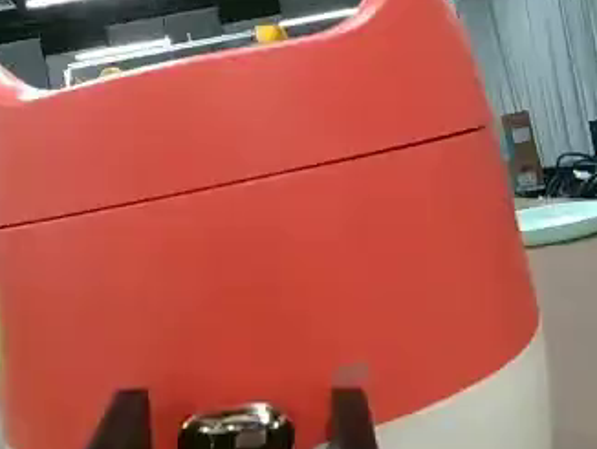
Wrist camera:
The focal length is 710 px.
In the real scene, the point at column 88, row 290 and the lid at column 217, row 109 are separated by 0.052 meters, point to point.
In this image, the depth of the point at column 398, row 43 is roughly 0.170 meters.
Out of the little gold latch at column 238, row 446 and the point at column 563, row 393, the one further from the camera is the point at column 563, row 393.
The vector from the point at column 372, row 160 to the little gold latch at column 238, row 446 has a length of 0.070 meters.
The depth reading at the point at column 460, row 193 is 0.179 meters.
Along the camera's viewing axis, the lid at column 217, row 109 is 0.157 meters out.
